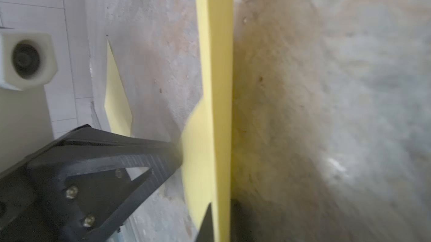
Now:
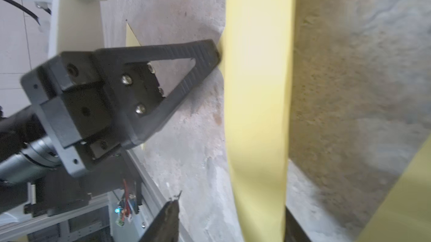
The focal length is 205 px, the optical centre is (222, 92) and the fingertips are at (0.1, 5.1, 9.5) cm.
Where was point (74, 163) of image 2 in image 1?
out of view
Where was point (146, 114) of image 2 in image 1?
[95, 227]
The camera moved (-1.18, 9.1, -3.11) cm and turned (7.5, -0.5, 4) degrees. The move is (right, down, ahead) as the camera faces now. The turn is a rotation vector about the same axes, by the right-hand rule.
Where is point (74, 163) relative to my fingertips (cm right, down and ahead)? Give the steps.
In image 1: out of view, so can't triangulate
Depth by eye ≈ 12.5 cm
Right of the camera ≈ -9.1 cm
Down from the camera ≈ 4.0 cm
Offset = (right, down, depth) − fingertips = (-9.1, 4.0, 12.5) − (0.1, 5.1, 9.5) = (-9.2, -1.1, 3.0) cm
Between the fingers? no
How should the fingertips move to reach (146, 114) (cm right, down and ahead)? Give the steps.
In image 1: (95, 227)
Lens distortion: small
Without the rotation = (95, 227) rotated by (-7.5, 0.5, -4) degrees = (96, 278)
Parallax in y = 278 − 114 = 164 px
Pixels from centre = 278 − 92 = 186 px
Depth = (focal length × move down − pixels from centre × move ahead) ÷ parallax = (205 × 9.1 − 186 × (-3.11)) ÷ 164 = (1865.5 − (-578.46)) ÷ 164 = 2443.96 ÷ 164 = 14.9 cm
Right of the camera = (x − centre x) × depth ÷ focal length = (146 − 222) × 14.9 ÷ 205 = -5.5 cm
Down from the camera = (y − centre y) × depth ÷ focal length = (114 − 92) × 14.9 ÷ 205 = 1.6 cm
Offset = (right, down, depth) − fingertips = (-5.5, 1.6, 14.9) − (0.1, 5.1, 9.5) = (-5.6, -3.5, 5.4) cm
Between the fingers? no
